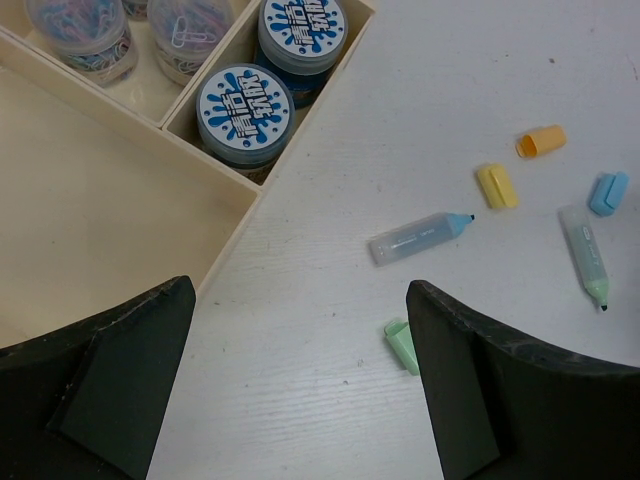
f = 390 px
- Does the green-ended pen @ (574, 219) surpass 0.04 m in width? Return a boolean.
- False
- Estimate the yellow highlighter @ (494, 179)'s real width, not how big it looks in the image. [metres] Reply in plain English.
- The true width of the yellow highlighter @ (494, 179) is 0.024 m.
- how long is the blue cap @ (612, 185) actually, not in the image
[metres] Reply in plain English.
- A ruler laid along the blue cap @ (612, 185) would read about 0.047 m.
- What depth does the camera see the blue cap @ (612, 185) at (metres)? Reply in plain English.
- Measured from the camera, the blue cap @ (612, 185) is 0.387 m away.
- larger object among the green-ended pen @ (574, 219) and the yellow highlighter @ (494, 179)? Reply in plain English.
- Physically, out of the yellow highlighter @ (494, 179) and the green-ended pen @ (574, 219), the larger is the green-ended pen.
